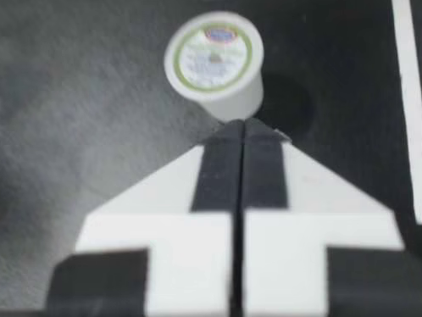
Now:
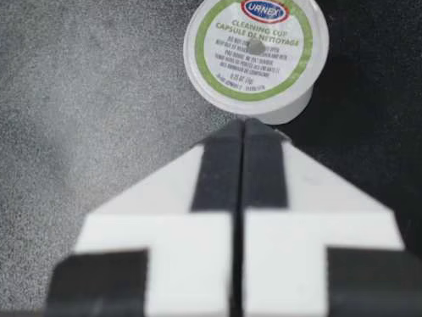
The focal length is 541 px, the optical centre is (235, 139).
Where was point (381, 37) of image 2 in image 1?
[310, 59]
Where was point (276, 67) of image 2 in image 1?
[228, 70]
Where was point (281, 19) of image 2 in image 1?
[232, 40]
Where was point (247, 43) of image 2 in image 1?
[208, 56]
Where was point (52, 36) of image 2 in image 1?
[72, 73]
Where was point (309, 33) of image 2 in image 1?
[250, 47]
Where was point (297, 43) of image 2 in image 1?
[242, 54]
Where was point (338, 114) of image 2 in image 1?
[281, 113]
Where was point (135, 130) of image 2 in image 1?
[132, 135]
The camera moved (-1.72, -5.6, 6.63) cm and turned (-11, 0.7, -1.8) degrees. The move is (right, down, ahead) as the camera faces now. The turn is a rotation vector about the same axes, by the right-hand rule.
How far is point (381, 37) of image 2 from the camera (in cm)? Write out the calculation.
Match in image 1: (310, 59)
Lens distortion: small
With the camera's turn undone = (310, 59) rotated by (11, -0.7, 1.8) degrees = (311, -49)
Parallax in y = -49 - 37 = -86 px
Pixels from centre = -49 - 139 = -188 px
Depth = (focal length · move down - pixels from centre · move ahead) / parallax = (541 · (-5.6) - (-188) · 6.63) / (-86) = (-3029.6 - (-1246.44)) / (-86) = -1783.16 / (-86) = 20.7 cm
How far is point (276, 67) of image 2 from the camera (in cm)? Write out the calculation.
Match in image 1: (228, 70)
Lens distortion: small
With the camera's turn undone = (228, 70) rotated by (11, -0.7, 1.8) degrees = (225, -40)
Parallax in y = -40 - 67 = -107 px
Pixels from centre = -40 - 139 = -179 px
Depth = (focal length · move down - pixels from centre · move ahead) / parallax = (541 · (-5.6) - (-179) · 6.63) / (-107) = (-3029.6 - (-1186.77)) / (-107) = -1842.83 / (-107) = 17.2 cm
